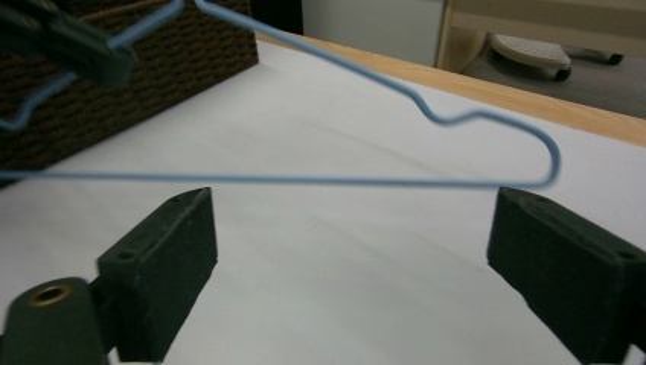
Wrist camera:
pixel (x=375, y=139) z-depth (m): 0.352
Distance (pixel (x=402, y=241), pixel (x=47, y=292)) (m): 0.227
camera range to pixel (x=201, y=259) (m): 0.086
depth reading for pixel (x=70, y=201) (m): 0.313
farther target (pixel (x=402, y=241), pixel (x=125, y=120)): pixel (x=125, y=120)
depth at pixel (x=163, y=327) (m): 0.069
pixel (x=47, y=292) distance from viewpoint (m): 0.061
